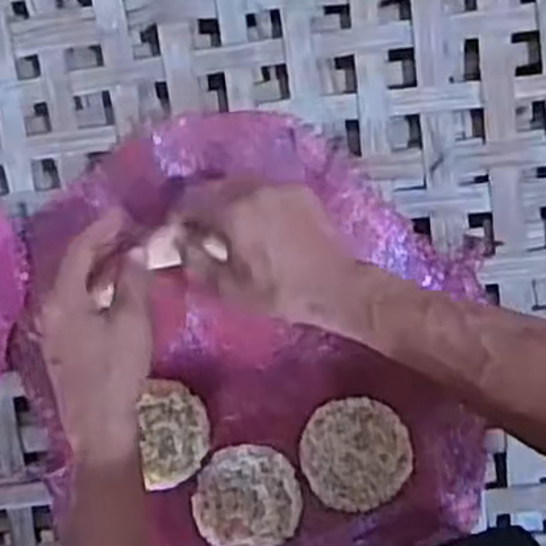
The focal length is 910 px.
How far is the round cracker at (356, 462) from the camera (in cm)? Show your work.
Opposite edges: (356, 396), (356, 513)
Physical size ≈ 8.4 cm
Size in the image = 513 - 396 = 117 px
Distance = focal length * physical size / size in the image = 910 * 8.4 / 117 = 65.3 cm
